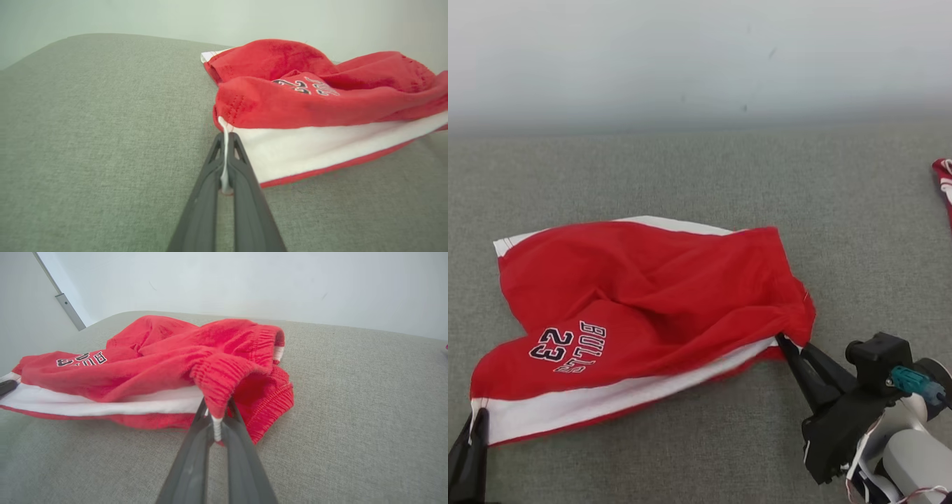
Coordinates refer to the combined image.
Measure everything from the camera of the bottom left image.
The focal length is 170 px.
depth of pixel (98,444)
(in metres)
0.154 m
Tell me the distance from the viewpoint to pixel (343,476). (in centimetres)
11.5 cm
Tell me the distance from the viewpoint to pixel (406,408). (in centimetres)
14.5 cm
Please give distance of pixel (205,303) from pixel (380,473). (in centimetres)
55.2 cm
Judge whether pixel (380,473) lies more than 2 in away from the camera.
yes
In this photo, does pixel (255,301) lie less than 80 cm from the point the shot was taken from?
yes
